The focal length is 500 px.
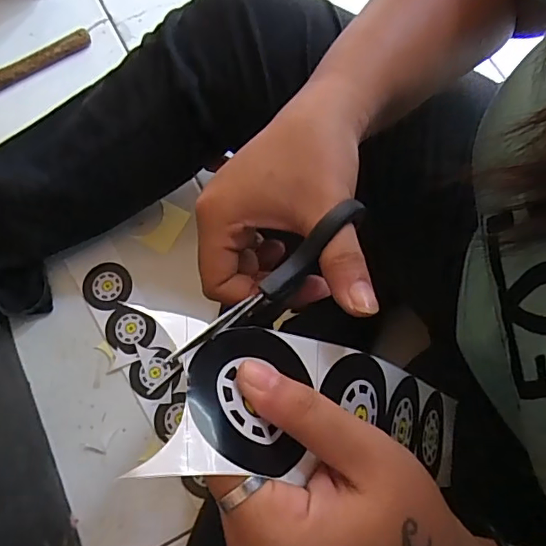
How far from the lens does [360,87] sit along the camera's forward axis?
23.6cm

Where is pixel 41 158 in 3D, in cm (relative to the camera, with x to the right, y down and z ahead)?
(-21.3, -10.5, 45.8)

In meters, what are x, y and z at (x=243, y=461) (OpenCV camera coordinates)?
(-0.009, 0.060, 0.160)

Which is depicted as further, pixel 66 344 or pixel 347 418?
pixel 66 344

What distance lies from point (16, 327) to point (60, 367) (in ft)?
0.213

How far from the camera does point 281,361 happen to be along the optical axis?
0.191 m

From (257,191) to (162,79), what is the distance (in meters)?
0.246

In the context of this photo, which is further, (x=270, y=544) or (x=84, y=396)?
(x=84, y=396)

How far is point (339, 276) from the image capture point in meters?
0.196

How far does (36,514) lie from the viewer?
0.420 m

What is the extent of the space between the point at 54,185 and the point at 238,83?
0.193 m

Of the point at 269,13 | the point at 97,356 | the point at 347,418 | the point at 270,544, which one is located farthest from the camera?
the point at 97,356

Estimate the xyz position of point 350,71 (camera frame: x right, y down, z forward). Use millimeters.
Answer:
(37, -97, 240)

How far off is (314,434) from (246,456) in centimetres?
2.5

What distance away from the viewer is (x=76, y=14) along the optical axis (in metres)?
0.633

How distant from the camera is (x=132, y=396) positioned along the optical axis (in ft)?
1.677

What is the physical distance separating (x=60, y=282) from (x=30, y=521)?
9.29 inches

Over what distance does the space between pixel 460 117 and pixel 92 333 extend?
1.339 feet

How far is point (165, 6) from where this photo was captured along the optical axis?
0.643 metres

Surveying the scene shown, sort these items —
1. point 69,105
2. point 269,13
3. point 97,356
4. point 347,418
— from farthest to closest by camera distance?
point 97,356
point 69,105
point 269,13
point 347,418

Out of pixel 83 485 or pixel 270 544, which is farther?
pixel 83 485

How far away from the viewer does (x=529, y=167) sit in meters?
0.217

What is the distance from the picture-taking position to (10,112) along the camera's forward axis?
1.951 feet
